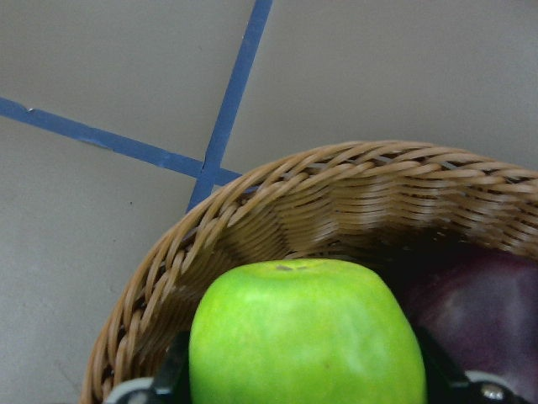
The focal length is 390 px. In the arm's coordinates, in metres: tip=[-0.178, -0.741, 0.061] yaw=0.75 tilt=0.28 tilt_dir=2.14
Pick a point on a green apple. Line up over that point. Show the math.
Green apple: at (307, 337)
Spot straight below the gripper: (299, 342)
Error right in the image ≈ 0.000 m
Error up in the image ≈ 0.006 m
Image right, in the arm's axes = (cos(yaw), sin(yaw)) = (cos(0.75), sin(0.75)) = (0.732, 0.682)
Image up, in the arm's axes = (-sin(yaw), cos(yaw)) = (-0.682, 0.732)
Move = error right · image right + error up · image up = 0.000 · (0.732, 0.682) + 0.006 · (-0.682, 0.732) = (-0.004, 0.004) m
New position = tip + move = (-0.178, -0.741) + (-0.004, 0.004) = (-0.182, -0.737) m
Distance to move = √((-0.004)² + 0.004²) = 0.006 m
Lined up before the move (within 0.02 m)? 0.006 < 0.02, so yes
